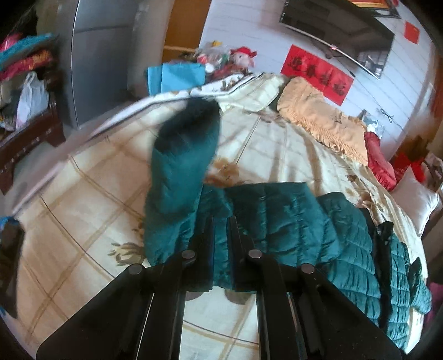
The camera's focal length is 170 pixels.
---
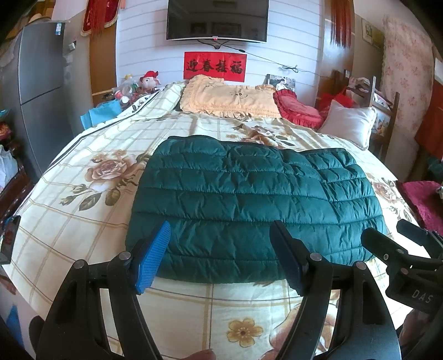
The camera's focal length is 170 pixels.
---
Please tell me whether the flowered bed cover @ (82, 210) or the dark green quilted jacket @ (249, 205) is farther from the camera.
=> The flowered bed cover.
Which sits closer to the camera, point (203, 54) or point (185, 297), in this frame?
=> Point (185, 297).
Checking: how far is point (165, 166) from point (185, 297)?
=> Roughly 7.9 in.
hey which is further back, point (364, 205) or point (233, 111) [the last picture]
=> Point (233, 111).
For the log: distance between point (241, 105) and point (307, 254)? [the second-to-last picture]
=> Roughly 23.2 in.
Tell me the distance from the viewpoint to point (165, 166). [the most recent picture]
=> Roughly 10.3 in.
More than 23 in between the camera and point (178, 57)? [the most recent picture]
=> Yes.
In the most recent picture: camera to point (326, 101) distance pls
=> Roughly 43.3 in.
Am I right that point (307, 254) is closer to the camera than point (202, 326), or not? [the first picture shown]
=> No.
